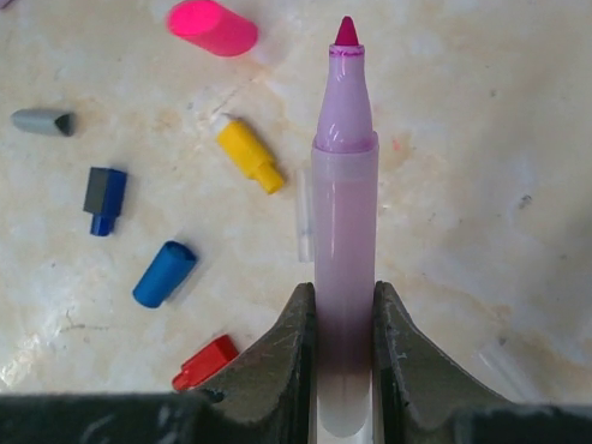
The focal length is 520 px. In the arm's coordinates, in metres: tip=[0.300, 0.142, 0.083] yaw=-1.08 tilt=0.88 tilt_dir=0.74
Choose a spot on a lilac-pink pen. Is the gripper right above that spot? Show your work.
Lilac-pink pen: at (344, 151)
Spot straight below the gripper: (401, 266)
Offset right in the image ~ 0.011 m (measured in the arm's xy plane; from this camera angle, the point appears left of the landing spot)
Offset up in the image ~ 0.036 m
Image right, in the arm's axes = (cos(yaw), sin(yaw)) = (cos(-1.08), sin(-1.08)) = (0.471, -0.882)
Image up, in the arm's axes = (-sin(yaw), cos(yaw)) = (0.882, 0.471)
Move = offset right * image right + offset up * image up = 0.011 * (0.471, -0.882) + 0.036 * (0.882, 0.471) = (0.037, 0.007) m
Target = tip + move = (0.300, 0.142) + (0.037, 0.007) = (0.337, 0.149) m
Length of the move = sqrt(0.037**2 + 0.007**2) = 0.038 m
Lined up (within 0.02 m)? 0.038 >= 0.02, so no
